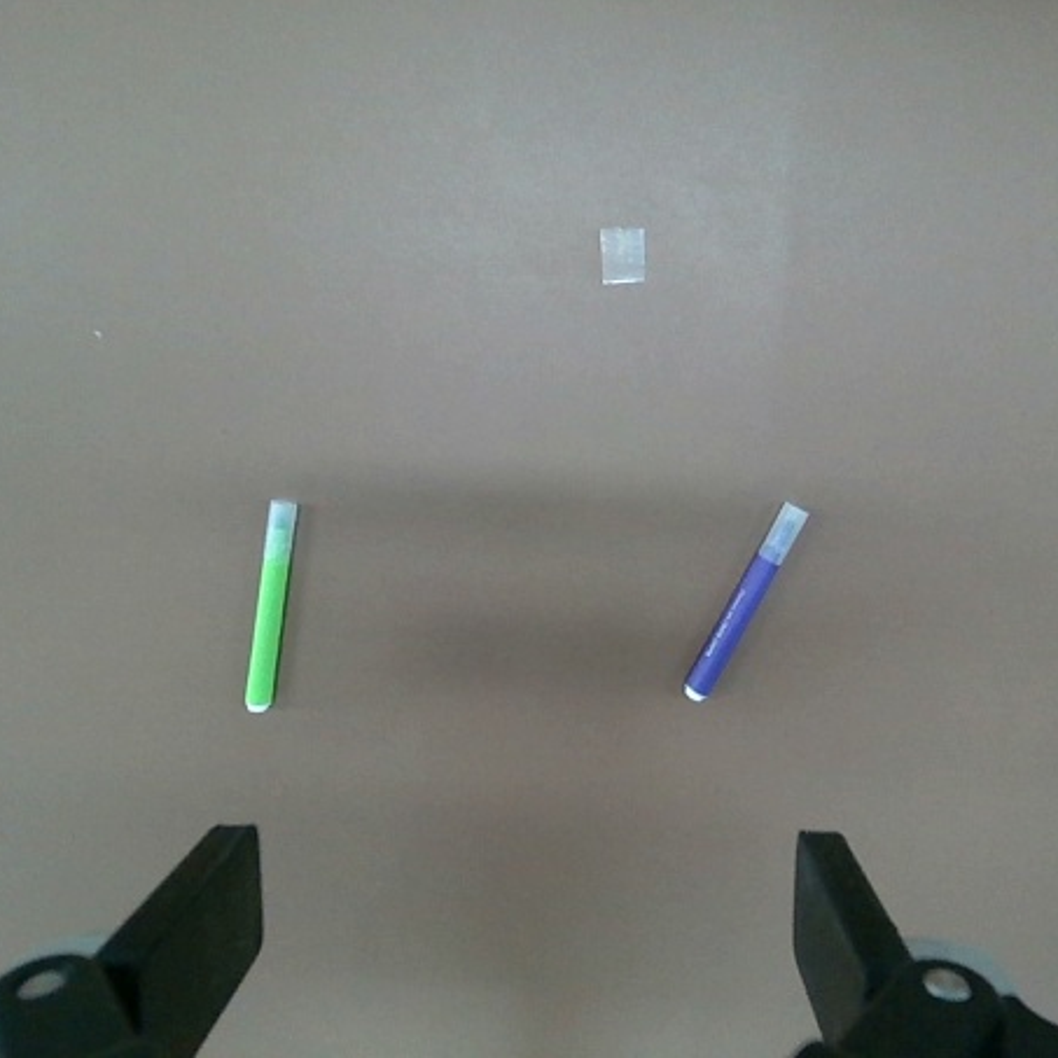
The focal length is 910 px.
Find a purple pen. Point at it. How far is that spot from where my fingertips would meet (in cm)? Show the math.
Where the fingertips would meet: pixel (532, 849), depth ≈ 16.4 cm
Purple pen: pixel (792, 519), depth ≈ 54.8 cm
Ahead = object depth − fingertip depth = 54.8 − 16.4 = 38.4 cm
Right of the fingertips ≈ 13.4 cm
Down from the fingertips ≈ -5.5 cm
Distance = √(ahead² + right² + down²) = √(38.4² + 13.4² + (-5.5)²) = 41.0 cm
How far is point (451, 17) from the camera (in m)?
0.491
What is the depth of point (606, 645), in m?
0.569
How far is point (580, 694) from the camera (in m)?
0.577
